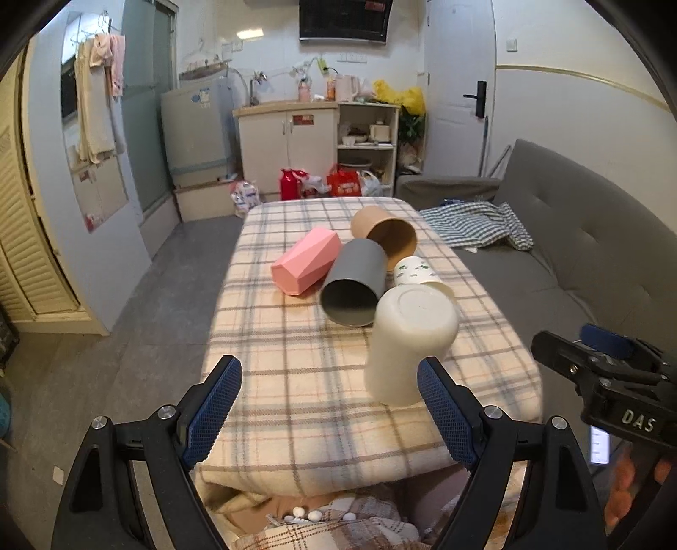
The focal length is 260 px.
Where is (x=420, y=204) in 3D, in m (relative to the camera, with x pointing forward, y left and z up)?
(1.086, -0.413, 0.387)

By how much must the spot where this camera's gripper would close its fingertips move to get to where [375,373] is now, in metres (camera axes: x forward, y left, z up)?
(0.085, -0.040, -0.038)

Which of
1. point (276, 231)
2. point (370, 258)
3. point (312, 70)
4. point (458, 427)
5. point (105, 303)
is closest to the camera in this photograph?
point (458, 427)

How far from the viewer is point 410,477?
175mm

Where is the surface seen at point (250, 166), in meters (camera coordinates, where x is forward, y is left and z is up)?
(1.729, 0.590, 0.918)

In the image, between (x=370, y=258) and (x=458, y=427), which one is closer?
(x=458, y=427)

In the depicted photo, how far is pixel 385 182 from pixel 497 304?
175.0 centimetres

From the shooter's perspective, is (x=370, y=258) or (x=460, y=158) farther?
(x=460, y=158)

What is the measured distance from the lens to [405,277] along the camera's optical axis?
295mm

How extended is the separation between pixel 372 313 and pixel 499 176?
1.33 meters

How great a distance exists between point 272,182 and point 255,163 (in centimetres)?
20.4

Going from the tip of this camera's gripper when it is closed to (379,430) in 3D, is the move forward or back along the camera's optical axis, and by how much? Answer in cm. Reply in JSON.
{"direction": "forward", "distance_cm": 7.5}

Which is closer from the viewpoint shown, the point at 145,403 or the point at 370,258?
the point at 370,258

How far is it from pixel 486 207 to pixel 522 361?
0.93 m

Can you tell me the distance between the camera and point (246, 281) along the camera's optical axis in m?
0.37

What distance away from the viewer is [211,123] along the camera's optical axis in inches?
54.22

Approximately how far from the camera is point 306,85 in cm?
148.3

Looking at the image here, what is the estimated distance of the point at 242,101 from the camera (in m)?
1.66

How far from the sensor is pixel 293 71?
1573mm

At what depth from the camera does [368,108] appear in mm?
1713

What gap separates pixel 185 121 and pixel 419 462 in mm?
2047

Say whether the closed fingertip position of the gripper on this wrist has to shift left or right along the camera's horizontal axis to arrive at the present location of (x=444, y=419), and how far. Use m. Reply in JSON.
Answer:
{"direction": "right", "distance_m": 0.043}

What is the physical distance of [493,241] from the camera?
0.83 metres

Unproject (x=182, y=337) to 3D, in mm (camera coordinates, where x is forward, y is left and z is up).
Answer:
(927, 599, -195)

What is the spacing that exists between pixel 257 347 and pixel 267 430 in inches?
3.97

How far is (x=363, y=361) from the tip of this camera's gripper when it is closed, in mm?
149

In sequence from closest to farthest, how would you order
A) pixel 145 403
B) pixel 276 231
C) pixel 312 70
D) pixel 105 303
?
1. pixel 276 231
2. pixel 145 403
3. pixel 105 303
4. pixel 312 70
